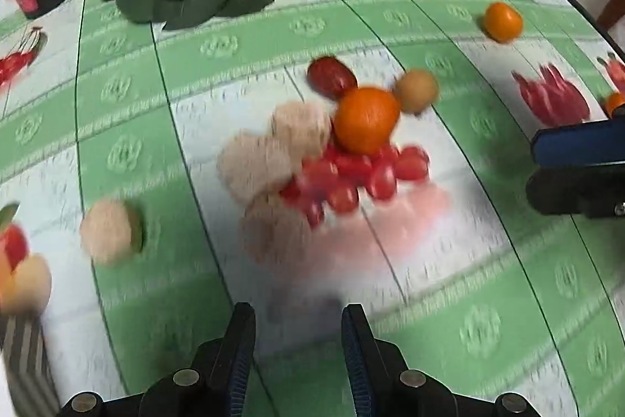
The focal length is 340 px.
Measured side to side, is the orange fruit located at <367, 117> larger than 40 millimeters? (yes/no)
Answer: no
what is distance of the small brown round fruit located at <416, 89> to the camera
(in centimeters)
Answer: Close to 15.6 centimeters.
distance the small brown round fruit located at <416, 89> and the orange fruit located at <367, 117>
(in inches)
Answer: My estimate is 1.7 inches.
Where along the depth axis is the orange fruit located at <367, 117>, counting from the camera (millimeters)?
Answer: The camera is 137 millimeters from the orange fruit located at <367, 117>.
